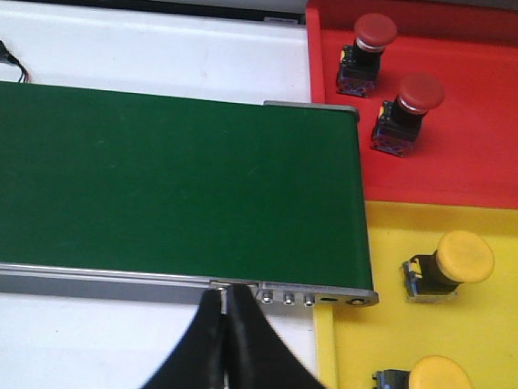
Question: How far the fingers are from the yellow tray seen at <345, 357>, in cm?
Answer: 25.8 centimeters.

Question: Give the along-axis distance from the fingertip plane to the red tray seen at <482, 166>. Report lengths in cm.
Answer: 32.0 centimeters.

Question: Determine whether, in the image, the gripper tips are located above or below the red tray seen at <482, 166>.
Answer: Below.

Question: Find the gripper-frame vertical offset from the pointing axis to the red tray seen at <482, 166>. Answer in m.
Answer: 0.051 meters down.

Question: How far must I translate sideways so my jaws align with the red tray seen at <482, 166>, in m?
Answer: 0.241 meters to the right.

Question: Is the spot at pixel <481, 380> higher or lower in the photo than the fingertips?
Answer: Lower.

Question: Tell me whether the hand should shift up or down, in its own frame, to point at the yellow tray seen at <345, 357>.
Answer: Down.

